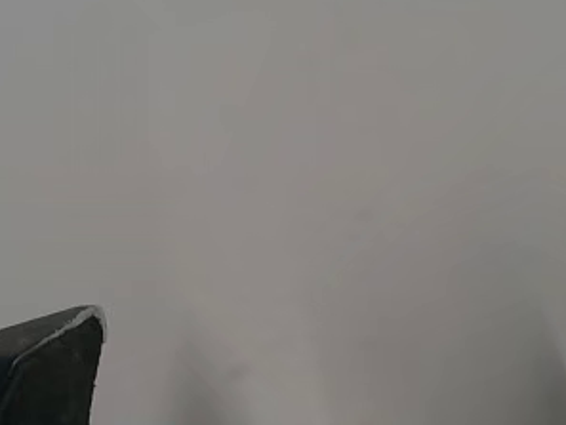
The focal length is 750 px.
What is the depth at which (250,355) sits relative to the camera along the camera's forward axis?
0.405ft

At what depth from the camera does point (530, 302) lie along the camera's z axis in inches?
4.69

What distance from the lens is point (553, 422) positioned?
0.363 feet

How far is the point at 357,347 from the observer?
12.1 cm

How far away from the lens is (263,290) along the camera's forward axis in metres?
0.13

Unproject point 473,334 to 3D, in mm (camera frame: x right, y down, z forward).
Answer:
(30, 19, 119)

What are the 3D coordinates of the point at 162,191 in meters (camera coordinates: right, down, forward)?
(-0.022, -0.004, 0.138)

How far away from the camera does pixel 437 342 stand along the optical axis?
119mm

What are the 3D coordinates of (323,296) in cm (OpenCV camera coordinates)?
(0.7, 1.4, 12.6)

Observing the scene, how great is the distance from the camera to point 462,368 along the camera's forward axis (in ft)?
0.38

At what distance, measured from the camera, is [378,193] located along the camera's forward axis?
132 mm

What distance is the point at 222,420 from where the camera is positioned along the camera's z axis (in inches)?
4.71
